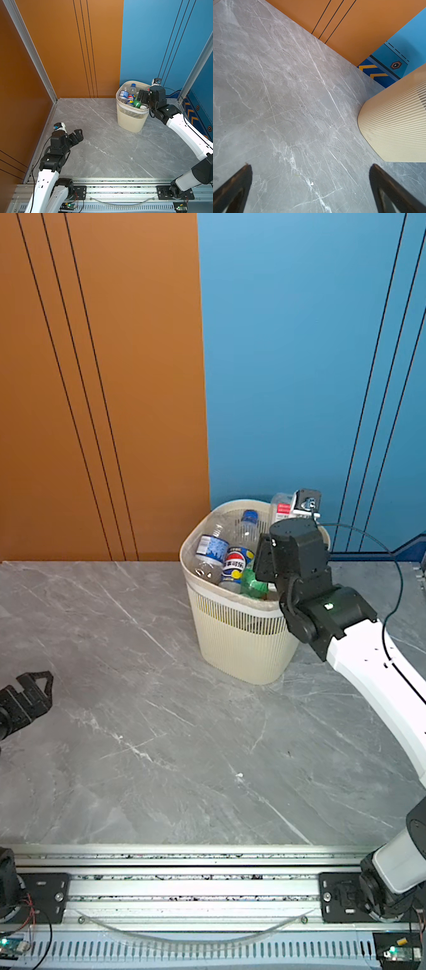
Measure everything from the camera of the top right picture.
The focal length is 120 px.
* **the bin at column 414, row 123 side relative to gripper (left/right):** Right
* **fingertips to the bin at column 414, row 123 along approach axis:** 0.182 meters
